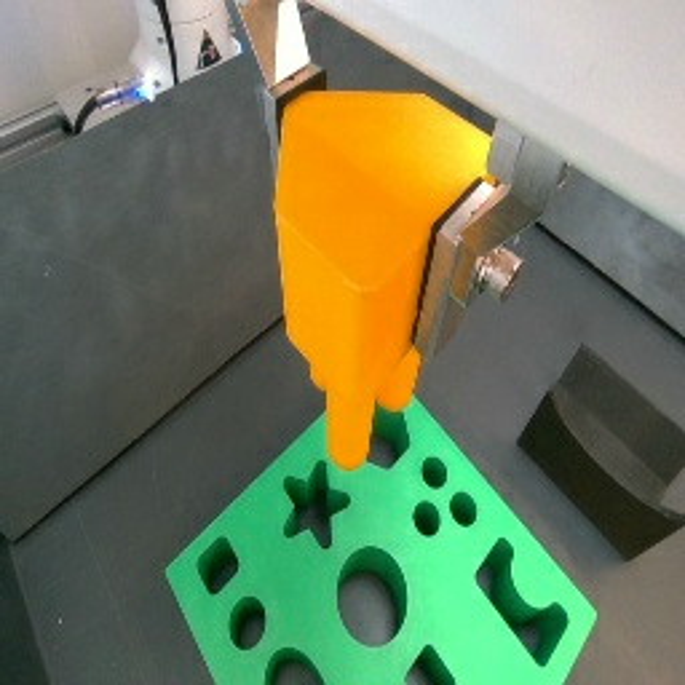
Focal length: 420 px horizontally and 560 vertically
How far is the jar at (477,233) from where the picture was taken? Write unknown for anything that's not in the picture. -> unknown
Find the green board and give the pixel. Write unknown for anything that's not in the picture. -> (375,576)
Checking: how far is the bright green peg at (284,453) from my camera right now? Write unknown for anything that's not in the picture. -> unknown
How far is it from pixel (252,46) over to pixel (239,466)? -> About 32.4 cm
